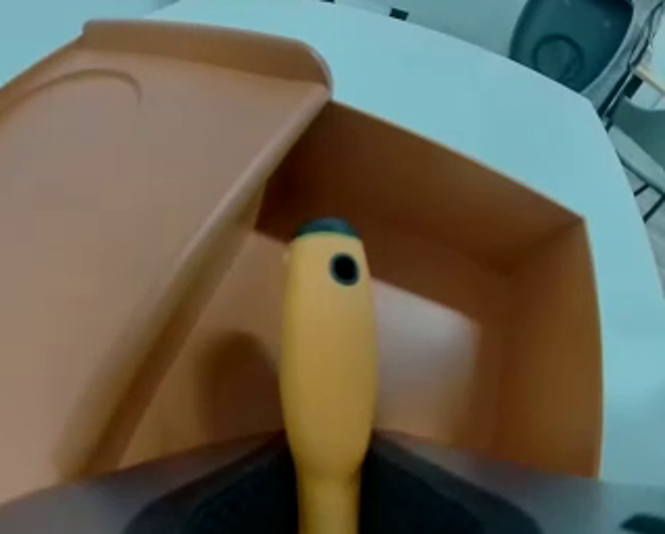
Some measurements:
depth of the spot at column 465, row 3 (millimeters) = 406
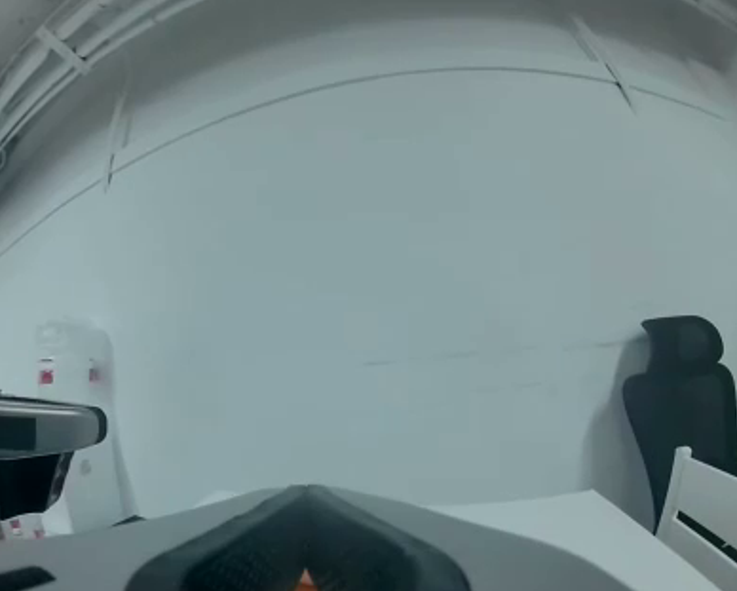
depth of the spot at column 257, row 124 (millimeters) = 1038
